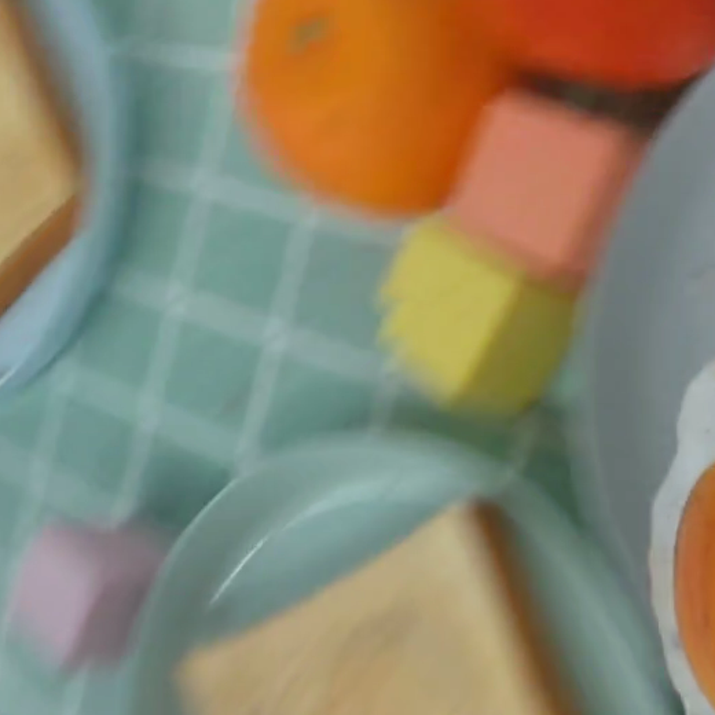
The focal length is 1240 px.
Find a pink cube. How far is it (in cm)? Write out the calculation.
Position in the image: (550, 157)
Endpoints: (515, 259), (571, 109)
Size in the image = sqrt((571 - 515)**2 + (259 - 109)**2) = 160 px
Physical size ~ 3.5 cm
Depth = focal length * physical size / size in the image = 1240 * 3.5 / 160 = 27.1 cm
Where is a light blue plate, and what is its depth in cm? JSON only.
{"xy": [25, 343], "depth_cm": 45.6}
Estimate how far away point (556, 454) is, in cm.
31.7
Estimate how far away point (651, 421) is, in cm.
28.9
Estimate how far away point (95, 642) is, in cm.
38.5
